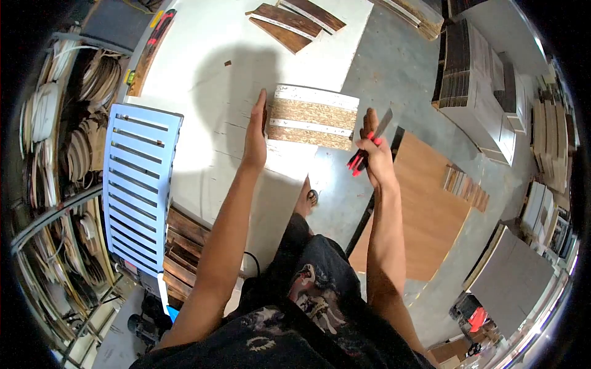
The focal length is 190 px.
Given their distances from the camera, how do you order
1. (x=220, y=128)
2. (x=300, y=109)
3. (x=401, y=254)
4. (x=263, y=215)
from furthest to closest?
(x=263, y=215) → (x=220, y=128) → (x=300, y=109) → (x=401, y=254)

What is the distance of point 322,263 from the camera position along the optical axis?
1.718ft

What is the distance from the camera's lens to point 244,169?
0.34m

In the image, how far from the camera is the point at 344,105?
37.2 centimetres

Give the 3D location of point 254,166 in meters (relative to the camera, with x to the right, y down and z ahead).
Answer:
(-0.076, -0.049, 0.348)

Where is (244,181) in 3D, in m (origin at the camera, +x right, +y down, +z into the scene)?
(-0.096, -0.021, 0.347)

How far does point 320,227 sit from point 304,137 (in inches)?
40.84

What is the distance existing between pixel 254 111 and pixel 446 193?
1.49 m

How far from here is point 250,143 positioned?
33.2cm

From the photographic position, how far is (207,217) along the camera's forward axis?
1.633 feet

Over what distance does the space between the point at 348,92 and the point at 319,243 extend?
1117mm

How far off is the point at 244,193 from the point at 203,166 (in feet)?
0.65

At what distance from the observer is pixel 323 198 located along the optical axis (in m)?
1.34

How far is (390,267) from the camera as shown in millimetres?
331

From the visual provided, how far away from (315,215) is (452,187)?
1140 mm

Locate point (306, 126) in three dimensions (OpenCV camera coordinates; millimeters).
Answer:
(23, -141, 385)

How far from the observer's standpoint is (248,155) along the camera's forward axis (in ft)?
1.12

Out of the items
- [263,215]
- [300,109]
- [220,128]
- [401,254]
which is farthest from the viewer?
[263,215]

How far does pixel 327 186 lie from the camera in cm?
133.4

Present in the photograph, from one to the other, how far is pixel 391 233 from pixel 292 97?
13.76 inches

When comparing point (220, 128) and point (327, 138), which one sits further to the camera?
point (220, 128)

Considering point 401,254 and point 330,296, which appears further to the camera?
point 330,296

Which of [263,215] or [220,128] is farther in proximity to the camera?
[263,215]
